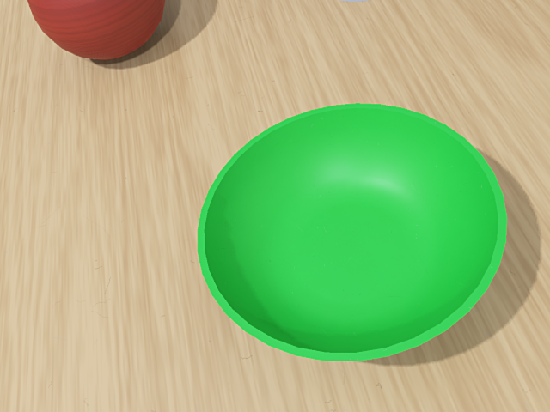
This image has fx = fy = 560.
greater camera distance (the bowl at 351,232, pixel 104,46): pixel 104,46
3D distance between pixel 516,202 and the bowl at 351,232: 7.2 centimetres
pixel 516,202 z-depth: 24.4 centimetres
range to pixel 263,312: 22.0 centimetres
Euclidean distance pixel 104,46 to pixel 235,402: 22.1 centimetres
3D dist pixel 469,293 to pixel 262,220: 9.7 centimetres
